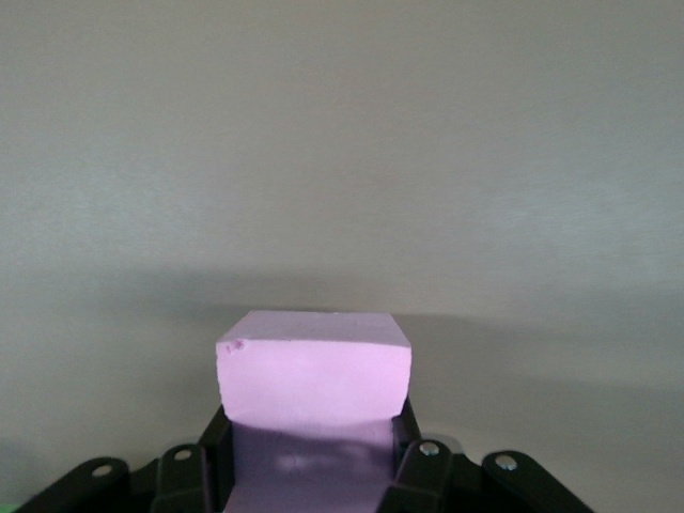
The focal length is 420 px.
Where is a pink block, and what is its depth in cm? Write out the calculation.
Pixel: (314, 384)
Edges: (226, 412), (399, 412)
Size in the image = 399 − 226 = 173 px
Physical size ≈ 5.7 cm
Distance from the camera = focal length × physical size ÷ size in the image = 420 × 5.7 ÷ 173 = 13.8 cm
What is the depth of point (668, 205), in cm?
23.7
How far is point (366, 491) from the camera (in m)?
0.139
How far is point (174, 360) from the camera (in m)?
0.270
